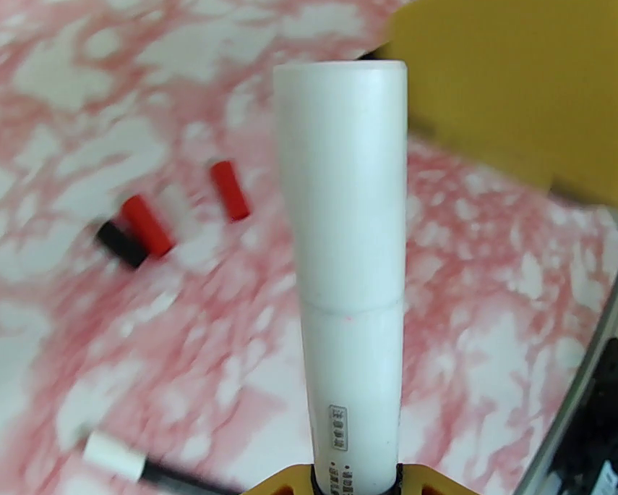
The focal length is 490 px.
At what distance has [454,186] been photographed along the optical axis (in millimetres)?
429

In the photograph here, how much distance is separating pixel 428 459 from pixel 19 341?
27.4cm

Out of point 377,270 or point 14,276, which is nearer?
point 377,270

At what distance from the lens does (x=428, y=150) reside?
16.97 inches

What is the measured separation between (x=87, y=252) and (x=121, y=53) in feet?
0.504

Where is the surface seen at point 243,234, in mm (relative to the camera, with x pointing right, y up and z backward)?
(-42, 8, -313)

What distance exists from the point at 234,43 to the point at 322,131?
1.159 feet

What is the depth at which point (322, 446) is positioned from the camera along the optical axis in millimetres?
72

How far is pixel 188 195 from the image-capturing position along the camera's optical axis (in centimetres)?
30.4

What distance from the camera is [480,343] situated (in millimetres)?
376

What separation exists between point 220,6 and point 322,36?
10.0 cm

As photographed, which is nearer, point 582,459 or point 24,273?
point 24,273

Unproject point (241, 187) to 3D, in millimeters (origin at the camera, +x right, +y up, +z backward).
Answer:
(-44, 38, -311)

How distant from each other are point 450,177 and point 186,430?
31.3 centimetres

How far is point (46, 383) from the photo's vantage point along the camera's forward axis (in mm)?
224

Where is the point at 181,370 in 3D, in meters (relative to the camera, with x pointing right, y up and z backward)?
(-0.073, -0.068, -0.263)

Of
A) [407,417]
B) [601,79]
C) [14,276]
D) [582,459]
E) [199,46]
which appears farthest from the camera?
[582,459]

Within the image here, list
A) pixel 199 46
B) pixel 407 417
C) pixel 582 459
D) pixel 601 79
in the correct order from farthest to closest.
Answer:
pixel 582 459 > pixel 199 46 > pixel 407 417 > pixel 601 79

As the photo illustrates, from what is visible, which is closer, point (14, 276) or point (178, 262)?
point (14, 276)

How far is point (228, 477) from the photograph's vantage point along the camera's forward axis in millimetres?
251

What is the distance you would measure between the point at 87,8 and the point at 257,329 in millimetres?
275

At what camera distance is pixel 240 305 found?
0.295 m

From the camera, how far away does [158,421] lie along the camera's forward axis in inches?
9.68
